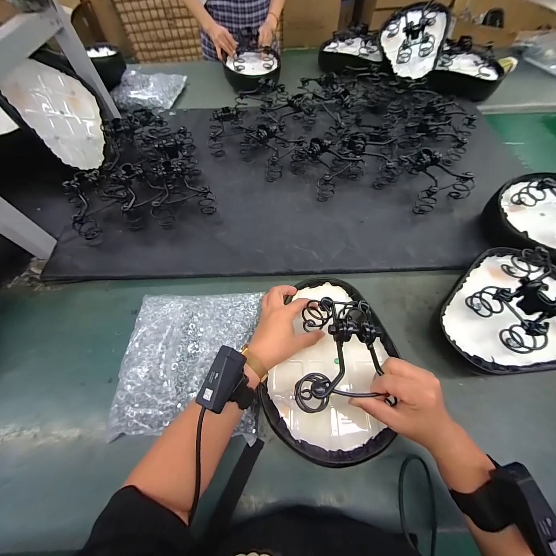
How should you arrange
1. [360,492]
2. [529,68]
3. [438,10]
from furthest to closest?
[529,68], [438,10], [360,492]

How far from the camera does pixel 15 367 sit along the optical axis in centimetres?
45.8

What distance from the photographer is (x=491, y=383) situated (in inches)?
17.17

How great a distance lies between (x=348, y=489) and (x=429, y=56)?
1217 millimetres

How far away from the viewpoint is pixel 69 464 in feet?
1.294

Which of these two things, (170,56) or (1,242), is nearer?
(1,242)

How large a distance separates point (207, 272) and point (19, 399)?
395 mm

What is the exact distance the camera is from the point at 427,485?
0.357 metres

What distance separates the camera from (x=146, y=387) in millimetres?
412

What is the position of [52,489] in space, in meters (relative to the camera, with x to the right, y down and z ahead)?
(-0.347, 0.326, 0.376)

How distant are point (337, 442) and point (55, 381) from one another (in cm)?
50.5

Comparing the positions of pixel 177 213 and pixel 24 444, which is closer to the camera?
pixel 24 444

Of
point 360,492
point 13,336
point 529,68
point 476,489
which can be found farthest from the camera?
point 529,68

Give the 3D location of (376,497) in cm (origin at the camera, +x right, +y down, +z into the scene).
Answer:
(14.3, 31.9, 35.4)

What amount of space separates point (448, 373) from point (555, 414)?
179mm

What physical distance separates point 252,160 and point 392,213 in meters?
0.421

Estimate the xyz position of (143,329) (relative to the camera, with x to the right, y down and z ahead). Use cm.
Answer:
(-25.6, 9.8, 46.5)

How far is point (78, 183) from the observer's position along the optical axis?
1.843ft

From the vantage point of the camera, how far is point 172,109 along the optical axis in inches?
34.33

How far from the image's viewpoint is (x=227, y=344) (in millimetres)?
436

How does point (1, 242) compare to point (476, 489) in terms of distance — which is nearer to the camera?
point (476, 489)

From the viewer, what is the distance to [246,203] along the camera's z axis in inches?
24.82

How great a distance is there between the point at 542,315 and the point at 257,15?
4.363ft
